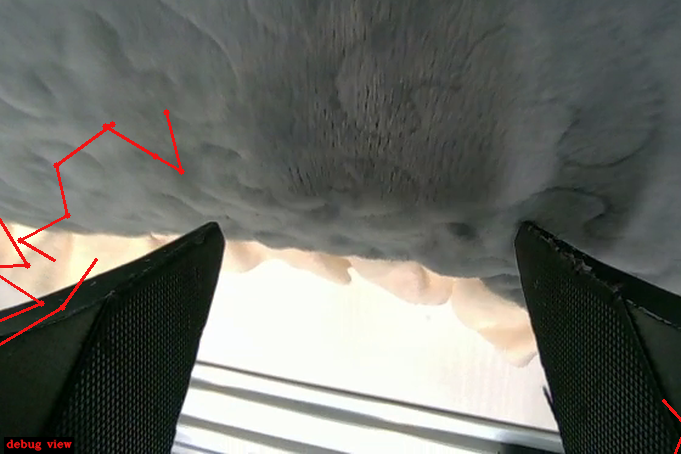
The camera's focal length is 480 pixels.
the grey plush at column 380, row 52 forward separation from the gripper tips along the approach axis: 0.6 inches
